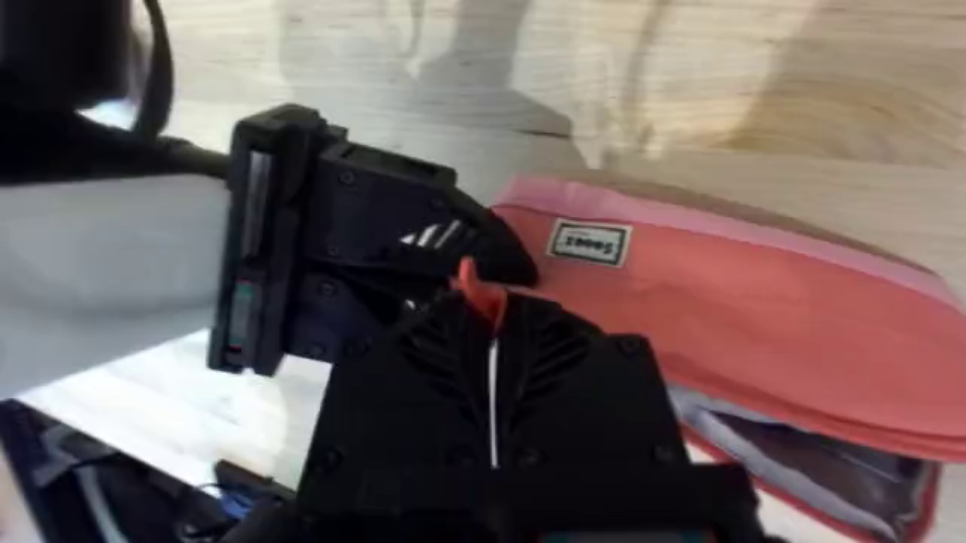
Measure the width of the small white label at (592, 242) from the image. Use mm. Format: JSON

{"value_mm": 18}

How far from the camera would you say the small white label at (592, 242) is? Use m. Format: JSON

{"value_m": 0.252}

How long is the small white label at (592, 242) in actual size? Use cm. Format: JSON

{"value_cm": 3.4}

